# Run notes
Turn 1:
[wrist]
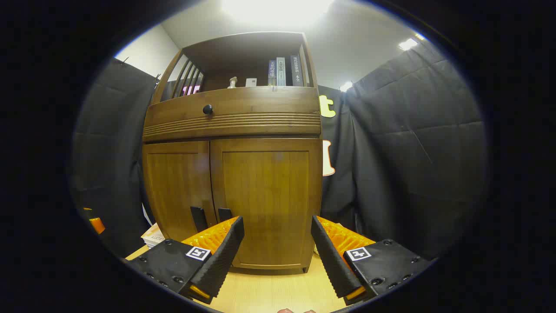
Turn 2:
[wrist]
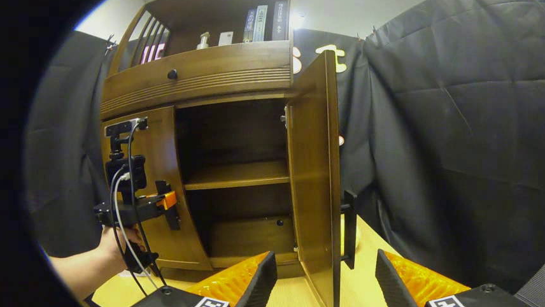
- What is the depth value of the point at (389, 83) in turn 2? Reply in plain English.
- From where the picture was taken, the point at (389, 83) in turn 2 is about 95.4 centimeters away.
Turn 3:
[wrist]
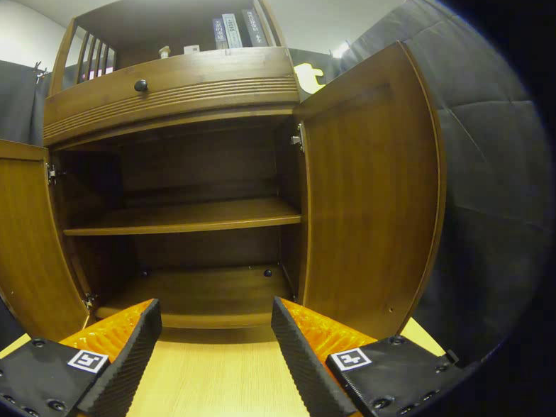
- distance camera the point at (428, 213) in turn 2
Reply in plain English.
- Along the camera's viewing axis, the point at (428, 213) in turn 2 is 69.4 centimeters out.
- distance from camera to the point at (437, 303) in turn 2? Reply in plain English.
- The point at (437, 303) in turn 2 sits 4.0 centimeters from the camera.
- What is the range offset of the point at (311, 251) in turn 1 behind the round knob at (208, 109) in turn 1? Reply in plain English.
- The distance from the camera to the point at (311, 251) in turn 1 minus the distance to the round knob at (208, 109) in turn 1 comes out to 5.5 centimeters.
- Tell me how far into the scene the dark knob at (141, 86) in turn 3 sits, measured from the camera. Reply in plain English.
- The estimated depth of the dark knob at (141, 86) in turn 3 from the camera is 28.1 centimeters.
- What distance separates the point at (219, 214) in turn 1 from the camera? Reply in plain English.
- Looking through the camera, the point at (219, 214) in turn 1 is about 30.1 centimeters away.
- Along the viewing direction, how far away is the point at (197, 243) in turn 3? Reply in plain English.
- The depth of the point at (197, 243) in turn 3 is 74.3 centimeters.
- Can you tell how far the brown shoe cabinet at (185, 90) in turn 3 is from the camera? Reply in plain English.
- The camera depth at the brown shoe cabinet at (185, 90) in turn 3 is 30.9 centimeters.
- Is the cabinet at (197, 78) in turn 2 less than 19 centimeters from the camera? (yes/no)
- no
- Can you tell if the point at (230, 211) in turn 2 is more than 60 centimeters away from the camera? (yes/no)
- yes
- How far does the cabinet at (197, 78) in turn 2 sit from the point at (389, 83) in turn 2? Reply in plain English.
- As the crow flies, the point at (389, 83) in turn 2 to the cabinet at (197, 78) in turn 2 is 101.3 centimeters.
